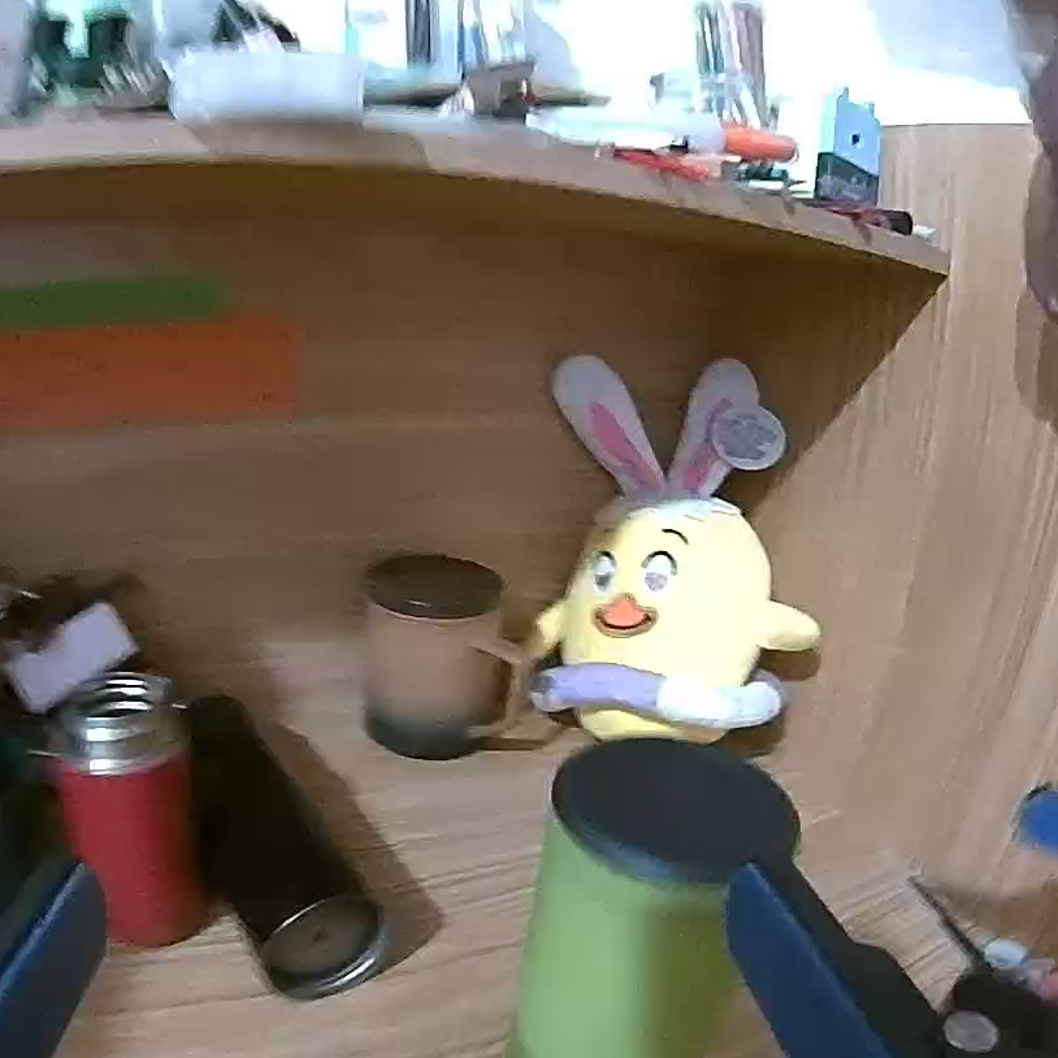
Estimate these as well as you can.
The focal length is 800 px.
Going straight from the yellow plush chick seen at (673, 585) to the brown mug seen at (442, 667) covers 15.5 cm.
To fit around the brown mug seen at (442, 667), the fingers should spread 10.3 cm.
